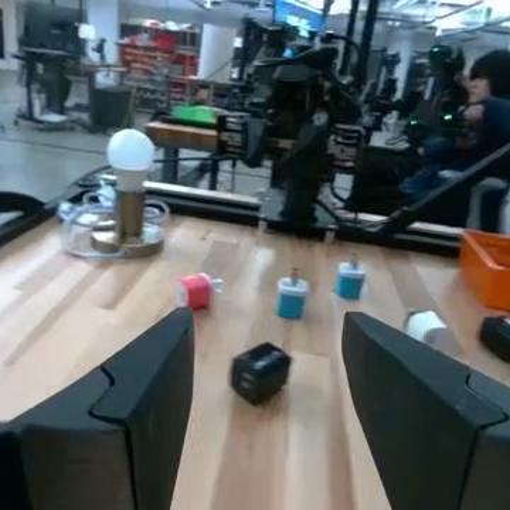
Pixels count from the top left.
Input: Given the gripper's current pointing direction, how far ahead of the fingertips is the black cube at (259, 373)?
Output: Around 22.1 centimetres to go.
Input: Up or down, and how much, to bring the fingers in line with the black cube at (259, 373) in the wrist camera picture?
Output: Approximately 15.8 centimetres down.
